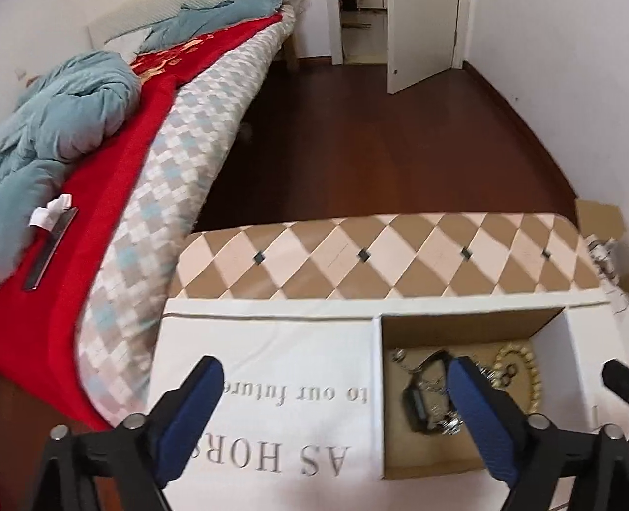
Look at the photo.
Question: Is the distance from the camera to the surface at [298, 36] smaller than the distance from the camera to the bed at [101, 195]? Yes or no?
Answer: no

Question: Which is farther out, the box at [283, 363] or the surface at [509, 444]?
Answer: the box at [283, 363]

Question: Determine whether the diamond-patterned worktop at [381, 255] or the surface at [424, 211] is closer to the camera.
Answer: the diamond-patterned worktop at [381, 255]

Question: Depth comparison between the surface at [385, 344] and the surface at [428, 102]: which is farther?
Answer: the surface at [428, 102]

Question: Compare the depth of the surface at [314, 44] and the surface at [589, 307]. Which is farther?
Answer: the surface at [314, 44]

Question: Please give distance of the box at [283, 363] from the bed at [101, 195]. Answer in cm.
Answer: 40.4 cm

